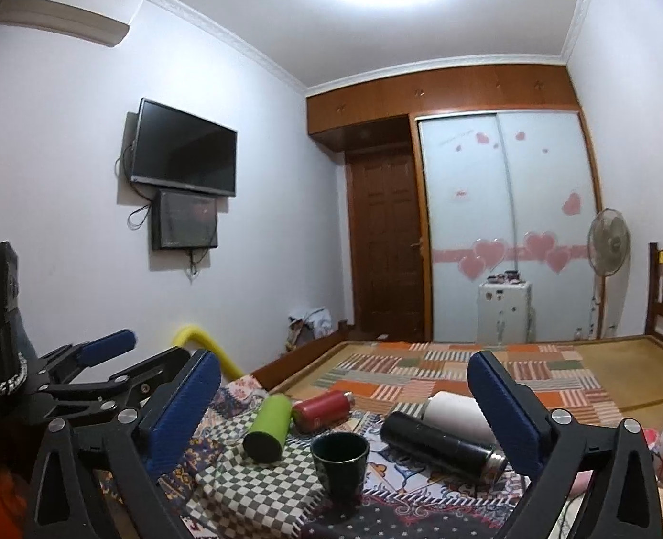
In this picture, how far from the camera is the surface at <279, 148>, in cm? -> 227.5 centimeters.
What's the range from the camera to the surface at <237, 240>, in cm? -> 183.9 centimeters.
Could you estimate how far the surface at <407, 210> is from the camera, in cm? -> 294.9 centimeters.
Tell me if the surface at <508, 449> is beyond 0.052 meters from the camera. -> Yes.
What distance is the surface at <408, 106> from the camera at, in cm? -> 222.3 centimeters.
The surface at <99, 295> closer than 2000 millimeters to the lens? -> Yes.
